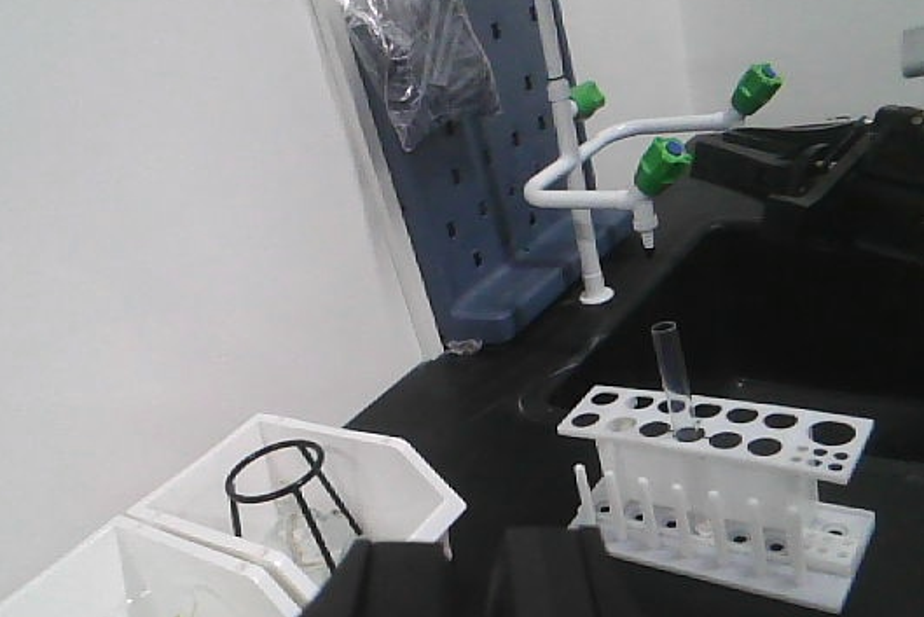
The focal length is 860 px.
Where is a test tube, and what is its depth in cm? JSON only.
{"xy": [668, 338], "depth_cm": 64.1}
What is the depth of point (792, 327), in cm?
117.6
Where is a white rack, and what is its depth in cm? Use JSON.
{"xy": [718, 507], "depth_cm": 62.9}
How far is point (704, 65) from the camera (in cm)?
159.0
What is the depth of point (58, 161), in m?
0.721
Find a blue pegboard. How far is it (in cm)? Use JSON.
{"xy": [496, 257], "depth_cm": 113.3}
